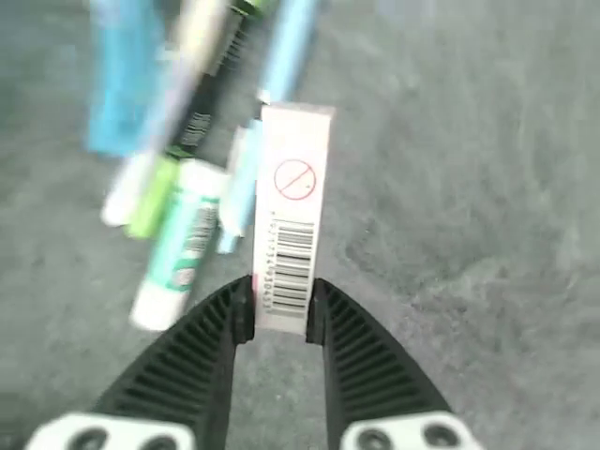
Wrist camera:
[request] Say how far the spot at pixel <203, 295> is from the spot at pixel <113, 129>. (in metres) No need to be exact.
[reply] 0.09 m
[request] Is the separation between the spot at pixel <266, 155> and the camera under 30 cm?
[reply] yes
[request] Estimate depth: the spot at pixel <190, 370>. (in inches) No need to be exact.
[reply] 4 in
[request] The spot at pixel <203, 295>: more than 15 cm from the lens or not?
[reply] yes
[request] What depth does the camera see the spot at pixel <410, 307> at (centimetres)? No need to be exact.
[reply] 22 cm
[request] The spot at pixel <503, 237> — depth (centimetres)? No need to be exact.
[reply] 22 cm
